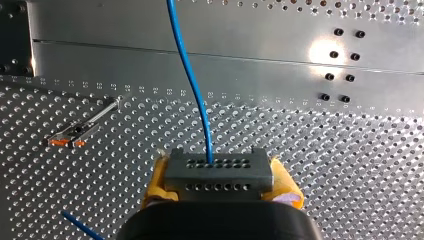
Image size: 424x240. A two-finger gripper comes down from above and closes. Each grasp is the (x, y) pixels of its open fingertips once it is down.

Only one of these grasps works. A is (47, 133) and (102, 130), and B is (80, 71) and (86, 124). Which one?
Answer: A

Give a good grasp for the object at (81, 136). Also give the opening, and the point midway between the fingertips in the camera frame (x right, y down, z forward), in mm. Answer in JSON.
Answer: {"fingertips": [[73, 119], [76, 147]], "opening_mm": 31, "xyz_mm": [-144, 6, 316]}

